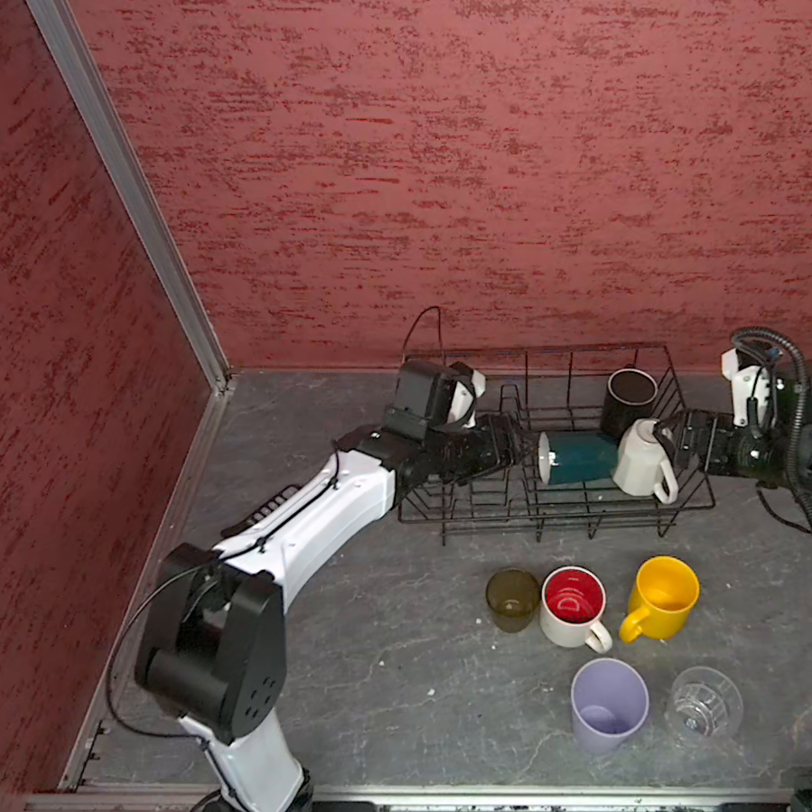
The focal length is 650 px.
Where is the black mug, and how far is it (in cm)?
(626, 388), 105.3 cm
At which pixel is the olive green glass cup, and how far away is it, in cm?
(510, 593), 87.8 cm
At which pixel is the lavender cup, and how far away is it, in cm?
(611, 699), 77.5 cm
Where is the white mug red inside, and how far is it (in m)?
(573, 601), 0.935 m
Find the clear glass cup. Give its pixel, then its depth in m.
(704, 704), 0.849 m
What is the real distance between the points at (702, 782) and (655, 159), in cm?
83.6
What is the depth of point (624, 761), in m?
0.812
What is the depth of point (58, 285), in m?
0.829
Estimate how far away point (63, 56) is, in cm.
81.9
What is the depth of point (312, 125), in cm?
90.7
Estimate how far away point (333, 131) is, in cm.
91.2
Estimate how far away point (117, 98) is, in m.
0.885
